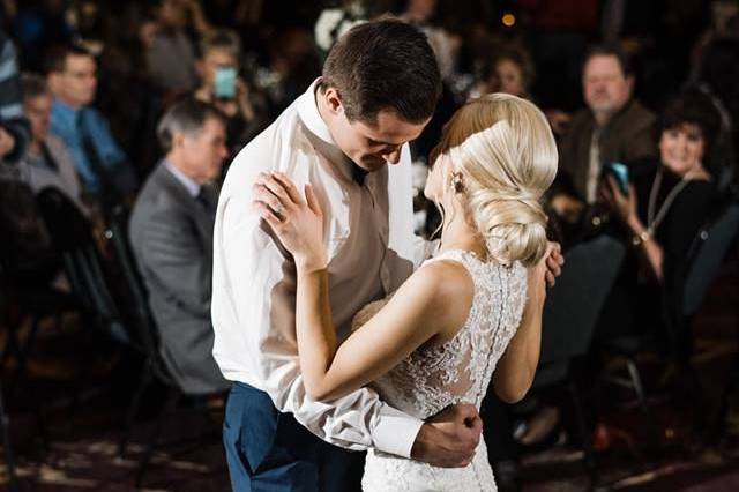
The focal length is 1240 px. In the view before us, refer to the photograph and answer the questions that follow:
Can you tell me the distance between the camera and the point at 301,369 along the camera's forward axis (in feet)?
6.52

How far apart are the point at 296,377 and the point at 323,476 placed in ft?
0.92

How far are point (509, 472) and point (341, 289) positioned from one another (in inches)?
67.0

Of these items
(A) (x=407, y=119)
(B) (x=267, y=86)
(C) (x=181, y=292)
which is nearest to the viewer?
(A) (x=407, y=119)

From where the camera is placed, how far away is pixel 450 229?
2.06 m

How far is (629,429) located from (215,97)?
8.09 ft

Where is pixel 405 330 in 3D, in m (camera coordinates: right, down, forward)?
(0.06, 0.13, 1.94)

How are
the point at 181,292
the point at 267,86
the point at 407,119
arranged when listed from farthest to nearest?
the point at 267,86 → the point at 181,292 → the point at 407,119

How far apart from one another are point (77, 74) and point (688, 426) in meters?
3.14

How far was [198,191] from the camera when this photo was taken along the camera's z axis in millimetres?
4207

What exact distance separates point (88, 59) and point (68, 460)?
2214 mm

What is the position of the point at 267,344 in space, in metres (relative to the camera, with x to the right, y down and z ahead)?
(-0.16, 0.16, 2.00)

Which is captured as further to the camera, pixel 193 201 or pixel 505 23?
pixel 505 23

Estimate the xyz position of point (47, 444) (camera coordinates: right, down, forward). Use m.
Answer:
(-1.14, 0.70, 4.41)

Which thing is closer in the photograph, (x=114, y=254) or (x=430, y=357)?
(x=430, y=357)

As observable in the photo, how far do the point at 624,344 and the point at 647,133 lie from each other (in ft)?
3.81

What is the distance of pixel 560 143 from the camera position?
14.4 ft

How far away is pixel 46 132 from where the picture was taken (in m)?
5.26

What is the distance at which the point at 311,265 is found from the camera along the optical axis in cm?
194

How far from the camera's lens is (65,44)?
589 cm

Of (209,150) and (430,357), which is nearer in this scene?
(430,357)

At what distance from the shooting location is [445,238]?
2.08 meters

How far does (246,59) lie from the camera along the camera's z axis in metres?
7.47
